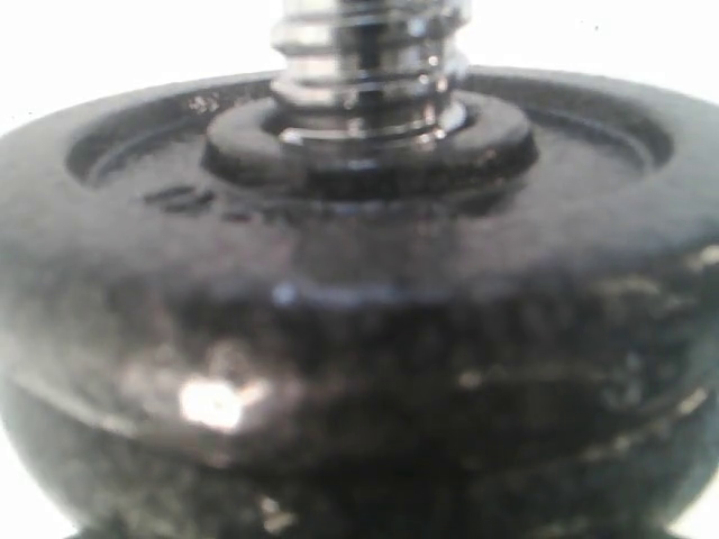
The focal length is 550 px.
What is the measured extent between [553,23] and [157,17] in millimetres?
135

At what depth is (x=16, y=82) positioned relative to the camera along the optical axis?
0.648 feet

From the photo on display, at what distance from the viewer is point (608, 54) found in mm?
185

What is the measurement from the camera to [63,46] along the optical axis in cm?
19.6

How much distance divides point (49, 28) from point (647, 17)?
204mm

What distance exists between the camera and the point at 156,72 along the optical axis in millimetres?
192

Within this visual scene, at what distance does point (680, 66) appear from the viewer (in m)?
0.185

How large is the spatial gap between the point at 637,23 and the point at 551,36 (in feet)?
0.093

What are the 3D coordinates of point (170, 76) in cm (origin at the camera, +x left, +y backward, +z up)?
(6.4, -19.1, 5.8)

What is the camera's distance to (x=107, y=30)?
19.5 cm

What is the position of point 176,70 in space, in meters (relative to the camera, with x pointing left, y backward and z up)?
(0.062, -0.192, 0.060)

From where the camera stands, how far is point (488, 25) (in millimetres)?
187

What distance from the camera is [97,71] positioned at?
19.5cm
